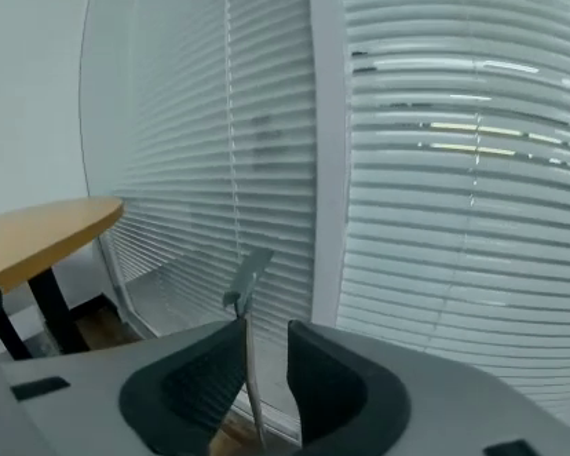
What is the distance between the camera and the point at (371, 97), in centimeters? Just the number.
22.0
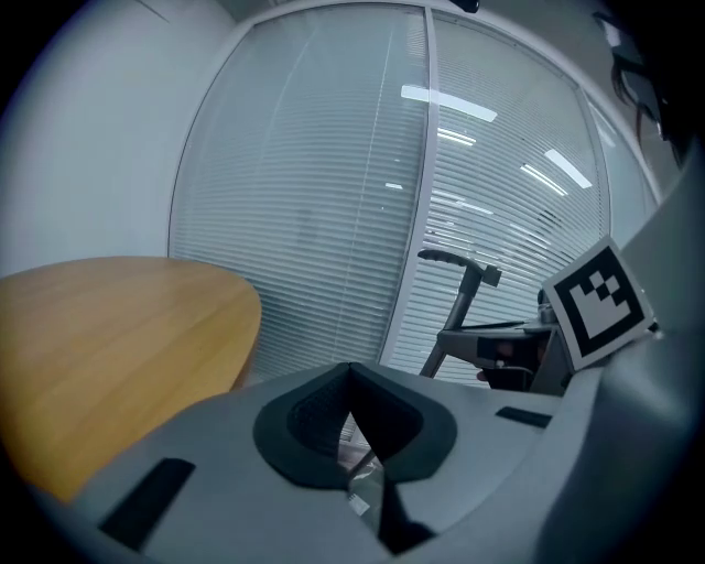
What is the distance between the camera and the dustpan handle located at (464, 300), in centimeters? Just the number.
16.6
